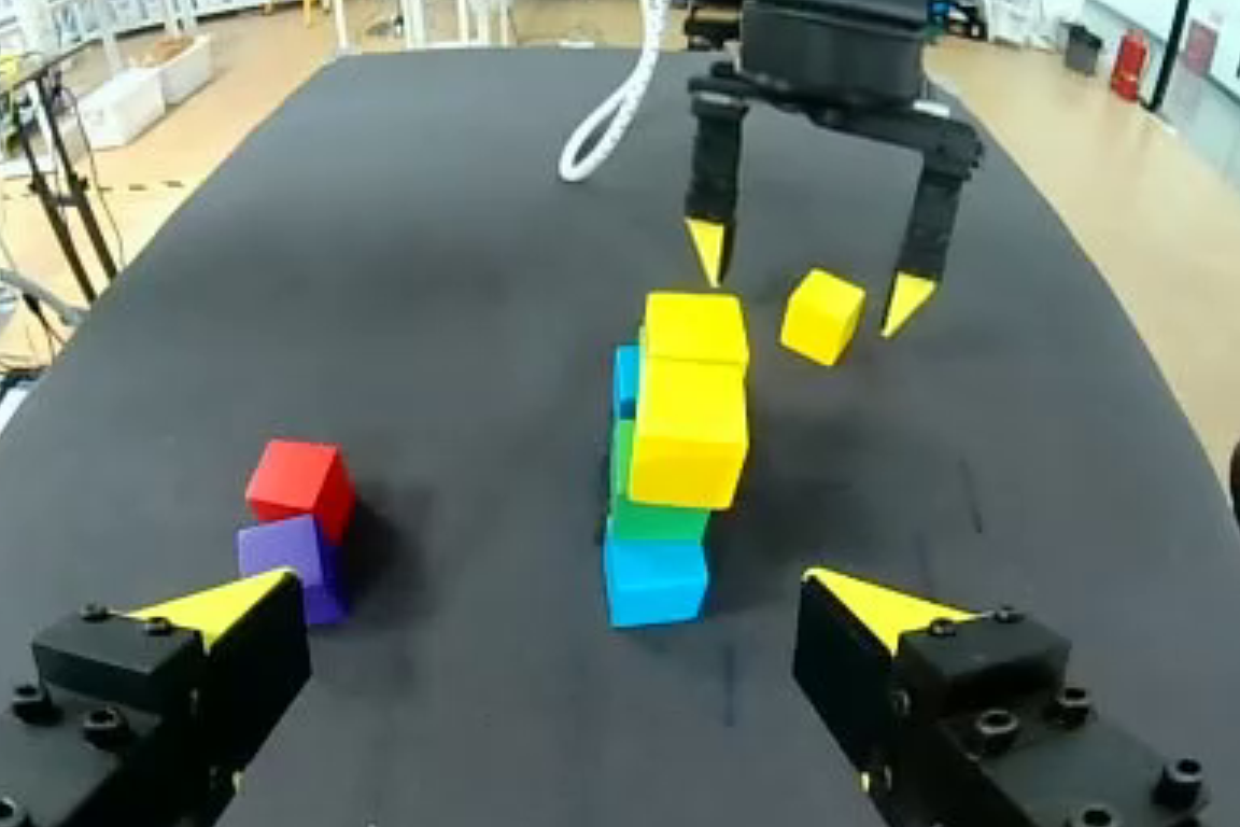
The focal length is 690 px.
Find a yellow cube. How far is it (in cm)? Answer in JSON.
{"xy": [825, 308], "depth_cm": 31.0}
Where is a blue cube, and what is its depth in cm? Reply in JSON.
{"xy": [653, 576], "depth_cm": 20.9}
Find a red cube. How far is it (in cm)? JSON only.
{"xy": [301, 479], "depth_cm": 23.6}
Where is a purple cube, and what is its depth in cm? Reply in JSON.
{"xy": [285, 544], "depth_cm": 21.4}
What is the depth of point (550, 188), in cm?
44.5
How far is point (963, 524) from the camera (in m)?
0.25
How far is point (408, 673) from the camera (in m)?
0.21
